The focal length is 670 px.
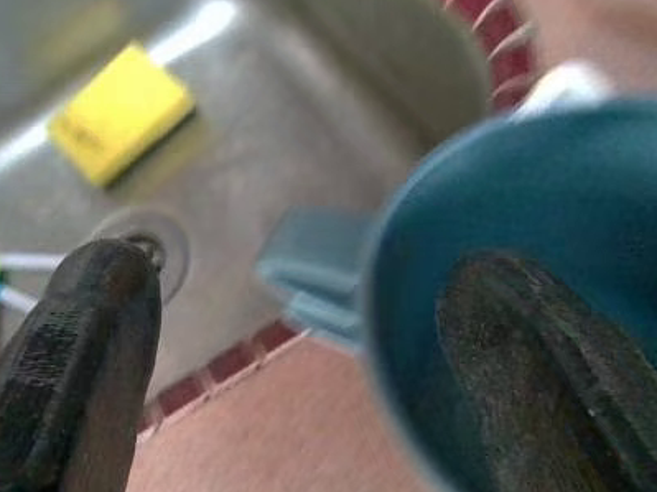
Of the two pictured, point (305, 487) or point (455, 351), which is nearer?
point (455, 351)

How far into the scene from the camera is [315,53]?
0.453 meters

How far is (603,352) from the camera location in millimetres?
74

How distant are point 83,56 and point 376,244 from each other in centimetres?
40.5

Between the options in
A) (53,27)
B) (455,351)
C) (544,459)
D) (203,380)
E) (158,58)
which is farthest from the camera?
(158,58)

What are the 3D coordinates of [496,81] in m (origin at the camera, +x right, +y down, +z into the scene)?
(0.063, -0.062, 0.256)

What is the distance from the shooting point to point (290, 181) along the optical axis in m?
0.433

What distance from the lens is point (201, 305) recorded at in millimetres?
414

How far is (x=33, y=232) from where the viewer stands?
46.0 centimetres

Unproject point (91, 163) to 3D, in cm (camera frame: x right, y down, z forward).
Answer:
(-16.7, -5.8, 45.0)

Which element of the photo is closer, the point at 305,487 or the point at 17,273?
the point at 305,487

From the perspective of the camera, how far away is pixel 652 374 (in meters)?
0.072

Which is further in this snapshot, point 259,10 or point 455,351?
point 259,10

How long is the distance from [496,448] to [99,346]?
2.11 inches

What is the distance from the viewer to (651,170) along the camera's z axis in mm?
120

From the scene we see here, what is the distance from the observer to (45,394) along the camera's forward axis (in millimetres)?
62

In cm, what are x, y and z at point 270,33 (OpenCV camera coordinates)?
(-4.2, -15.2, 46.8)

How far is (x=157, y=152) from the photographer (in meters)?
0.464

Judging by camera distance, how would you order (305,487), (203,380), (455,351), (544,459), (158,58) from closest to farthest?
(544,459) < (455,351) < (305,487) < (203,380) < (158,58)

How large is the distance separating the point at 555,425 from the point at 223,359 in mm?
163

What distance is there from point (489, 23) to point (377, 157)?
16.3cm

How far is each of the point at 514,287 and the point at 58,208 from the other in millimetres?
435

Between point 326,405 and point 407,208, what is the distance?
99 millimetres
